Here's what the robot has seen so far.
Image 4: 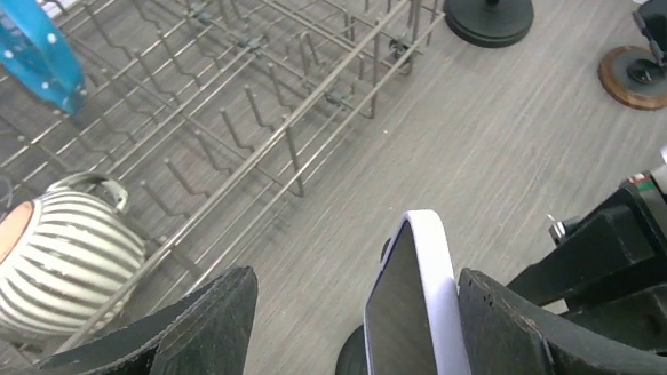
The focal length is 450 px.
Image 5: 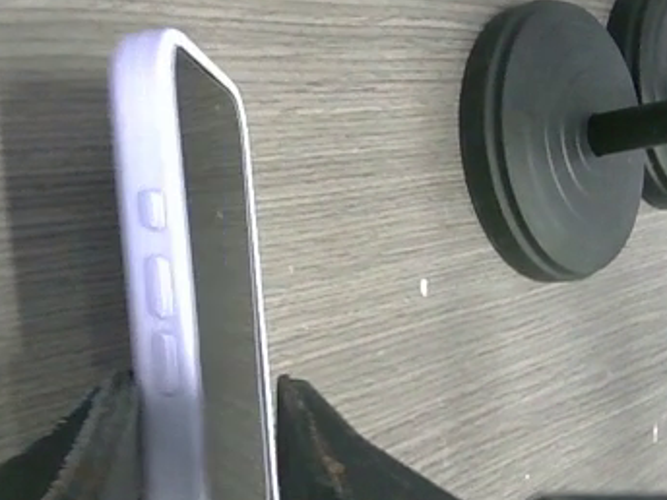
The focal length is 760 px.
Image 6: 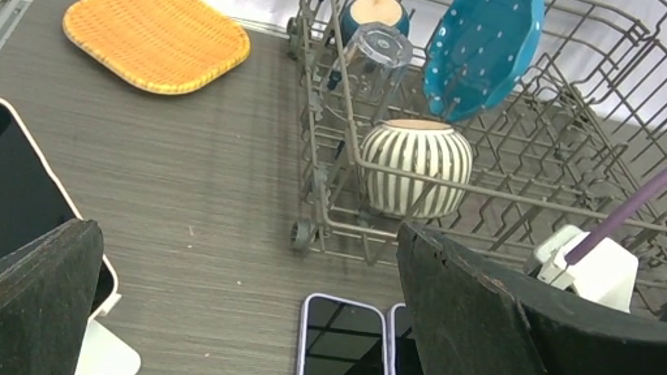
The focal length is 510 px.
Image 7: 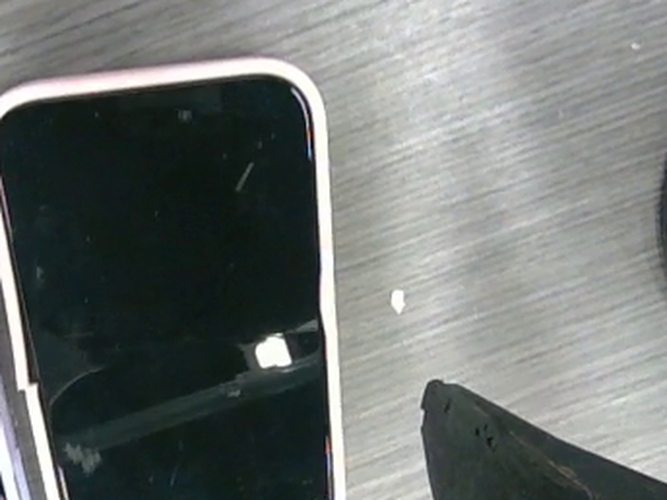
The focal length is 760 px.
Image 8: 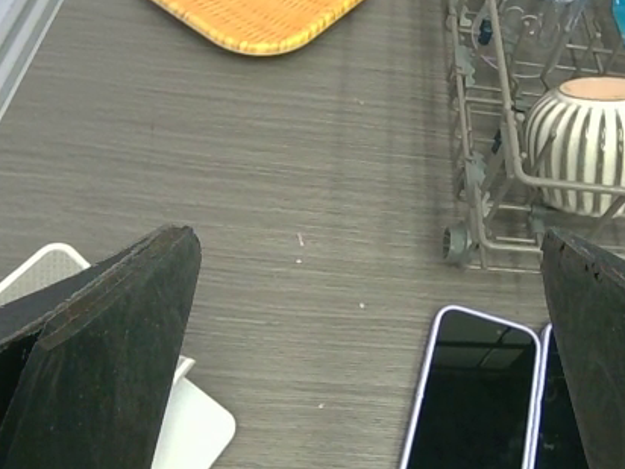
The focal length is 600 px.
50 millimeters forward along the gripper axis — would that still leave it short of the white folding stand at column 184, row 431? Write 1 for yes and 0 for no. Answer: 0
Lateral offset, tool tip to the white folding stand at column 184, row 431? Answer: Left: 113 millimeters
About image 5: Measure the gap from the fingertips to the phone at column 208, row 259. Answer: 27 millimeters
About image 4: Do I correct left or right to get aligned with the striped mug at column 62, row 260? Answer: Left
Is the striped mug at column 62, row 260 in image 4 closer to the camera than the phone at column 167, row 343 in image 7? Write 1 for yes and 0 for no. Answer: 0
